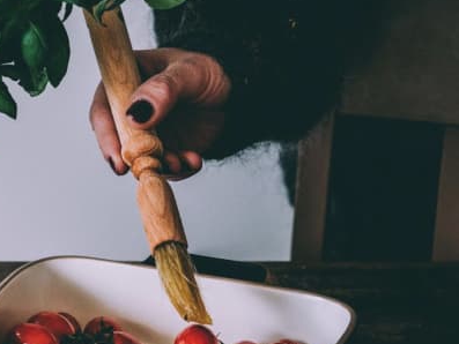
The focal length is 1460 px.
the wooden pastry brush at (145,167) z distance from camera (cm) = 88.7
